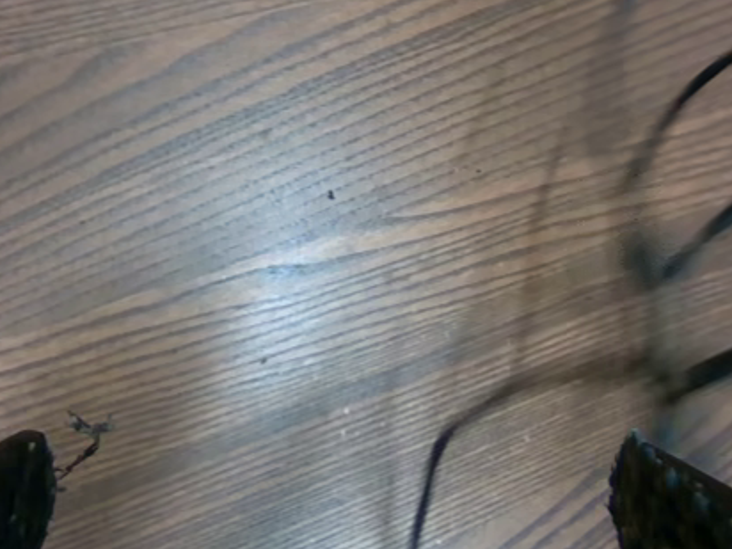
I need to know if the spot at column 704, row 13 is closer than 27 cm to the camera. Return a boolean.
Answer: False
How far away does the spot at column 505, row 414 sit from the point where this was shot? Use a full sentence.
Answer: The z-distance from the camera to the spot at column 505, row 414 is 30.5 cm.
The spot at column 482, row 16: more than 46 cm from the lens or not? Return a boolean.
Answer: False
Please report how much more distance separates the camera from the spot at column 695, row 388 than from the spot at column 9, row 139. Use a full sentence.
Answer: Along the optical axis, the spot at column 695, row 388 is offset behind the spot at column 9, row 139 by 8.2 cm.
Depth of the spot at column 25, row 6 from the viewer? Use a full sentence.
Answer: From where the picture was taken, the spot at column 25, row 6 is about 26.2 cm away.
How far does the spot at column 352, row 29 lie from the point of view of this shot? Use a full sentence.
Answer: The spot at column 352, row 29 is at a depth of 30.4 cm.
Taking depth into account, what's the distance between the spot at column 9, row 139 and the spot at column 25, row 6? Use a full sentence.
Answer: The spot at column 25, row 6 lies at a distance from the spot at column 9, row 139 of about 6.6 cm.
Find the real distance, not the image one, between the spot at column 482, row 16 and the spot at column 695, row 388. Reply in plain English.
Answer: Straight-line distance, the spot at column 482, row 16 to the spot at column 695, row 388: 24.4 cm.
